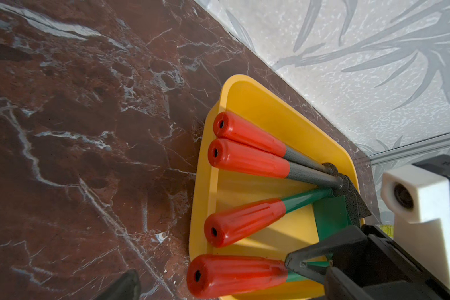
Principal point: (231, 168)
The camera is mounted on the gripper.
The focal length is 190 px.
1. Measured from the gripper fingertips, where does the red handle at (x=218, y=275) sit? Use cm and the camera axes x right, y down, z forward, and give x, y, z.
(-0.9, 1.5, 3.2)
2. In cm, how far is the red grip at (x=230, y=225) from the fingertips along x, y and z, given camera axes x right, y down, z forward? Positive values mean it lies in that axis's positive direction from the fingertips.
(-0.1, -1.1, 5.2)
